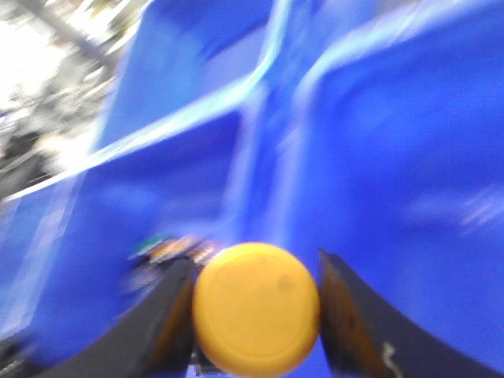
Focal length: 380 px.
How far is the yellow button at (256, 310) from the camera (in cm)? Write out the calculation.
True size ~ 3.4 cm
Endpoints: (193, 310), (319, 310)
Apparent size = 319 - 193 = 126 px
Distance from the camera = focal length * true size / apparent size = 380 * 3.4 / 126 = 10.3 cm
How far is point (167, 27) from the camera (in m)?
0.705
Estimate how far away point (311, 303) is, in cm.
10.4
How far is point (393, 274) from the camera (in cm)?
33.4
